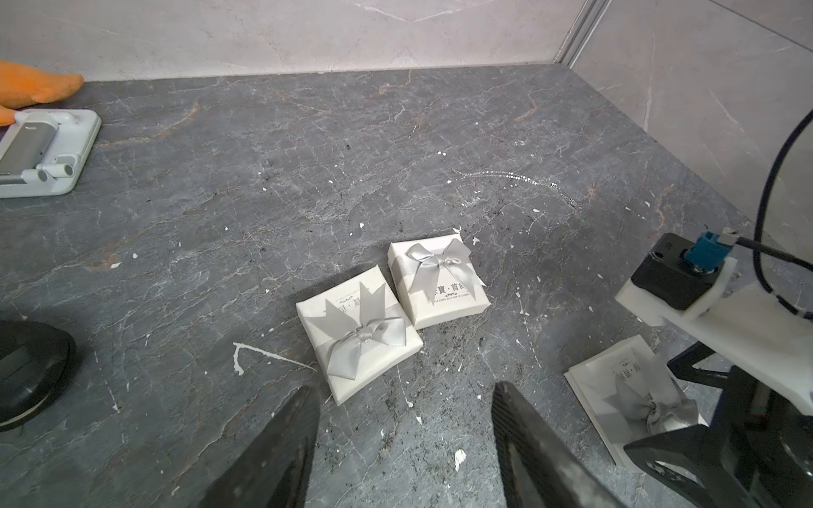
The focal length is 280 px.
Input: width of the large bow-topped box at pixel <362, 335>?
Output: Approx. 2.8in
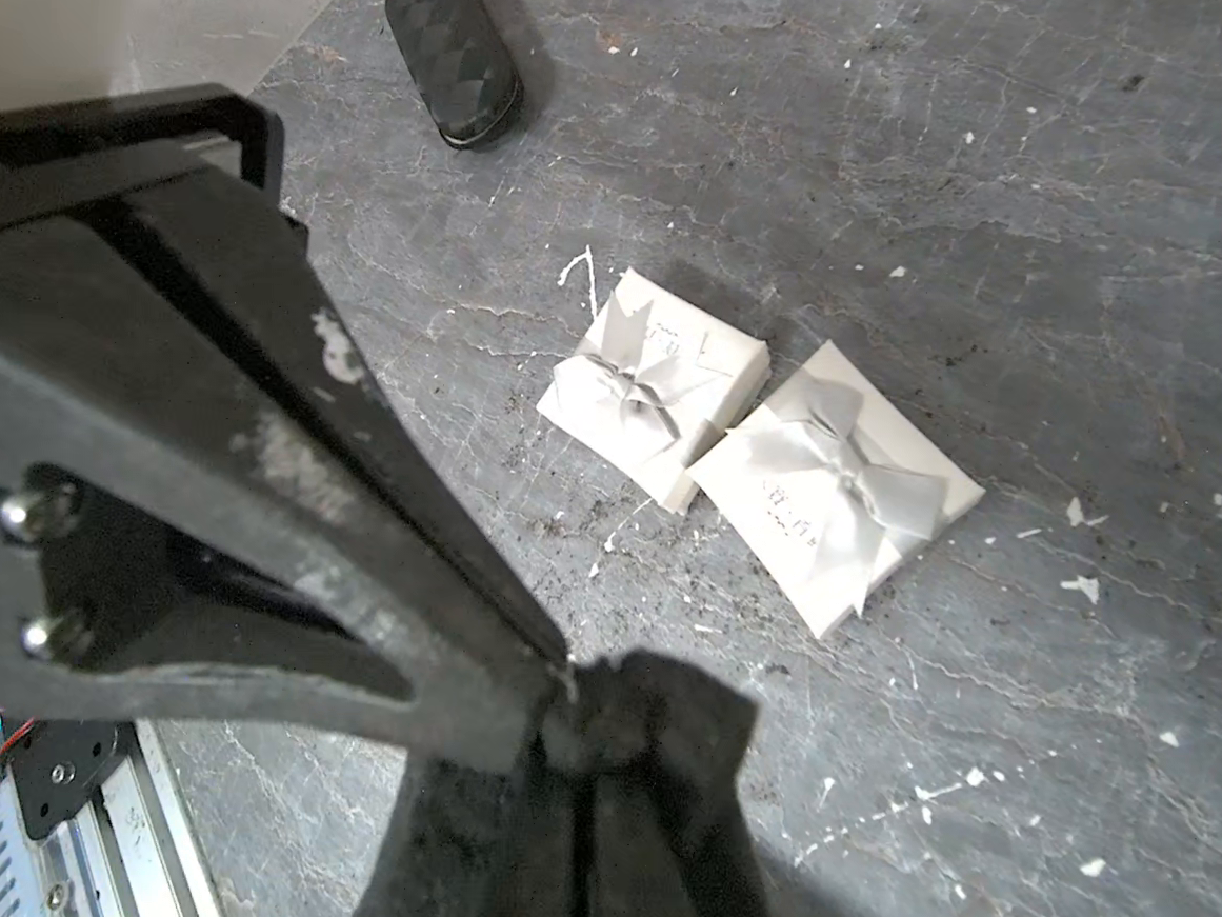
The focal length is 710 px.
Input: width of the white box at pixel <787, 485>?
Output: Approx. 2.8in
